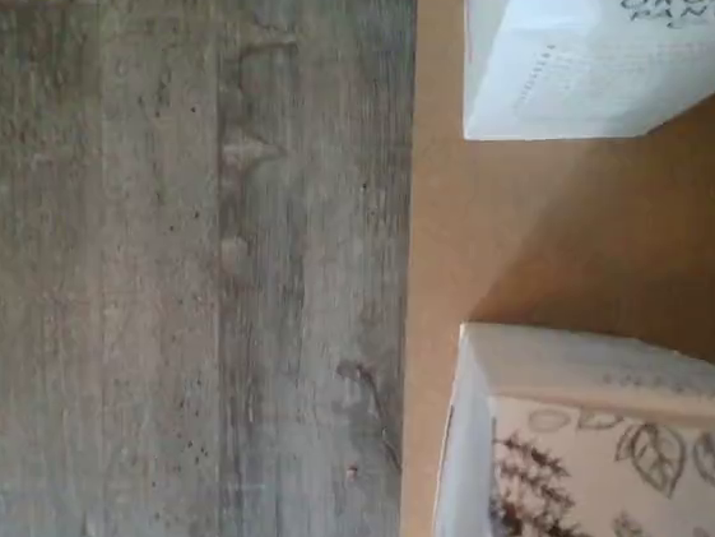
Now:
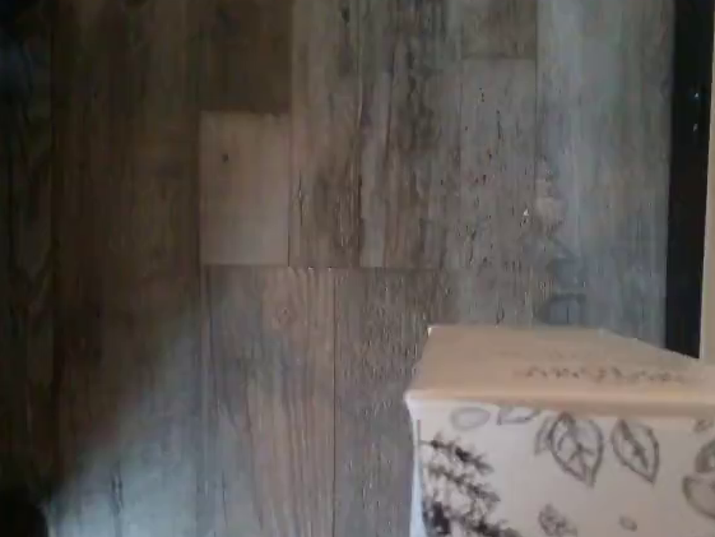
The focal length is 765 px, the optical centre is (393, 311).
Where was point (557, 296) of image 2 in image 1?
[252, 46]
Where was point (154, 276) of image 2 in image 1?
out of view
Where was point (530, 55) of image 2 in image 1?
out of view
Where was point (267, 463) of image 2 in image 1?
out of view
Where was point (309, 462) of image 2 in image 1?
out of view
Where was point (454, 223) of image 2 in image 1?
out of view
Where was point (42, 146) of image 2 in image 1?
out of view
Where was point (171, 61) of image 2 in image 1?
out of view
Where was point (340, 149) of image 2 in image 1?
out of view
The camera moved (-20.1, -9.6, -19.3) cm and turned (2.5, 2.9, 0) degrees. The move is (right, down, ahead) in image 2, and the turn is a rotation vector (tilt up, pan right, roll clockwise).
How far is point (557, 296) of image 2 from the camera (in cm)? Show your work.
Same point in image 1: (252, 46)
Lens distortion: small
Without the rotation = (252, 46) rotated by (-2.5, -2.9, 0) degrees = (214, 80)
Disparity in x = 214 − 557 = -343 px
Pixels from centre = 214 − 393 = -179 px
Depth = (focal length × move right − pixels from centre × move ahead) ÷ disparity = (765 × (-20.1) − (-179) × (-19.3)) ÷ (-343) = (-15376.5 − 3454.7) ÷ (-343) = -18831.2 ÷ (-343) = 54.9 cm
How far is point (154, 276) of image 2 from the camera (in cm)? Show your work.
Same point in image 1: out of view, so can't triangulate
Estimated depth ≈ 54.6 cm
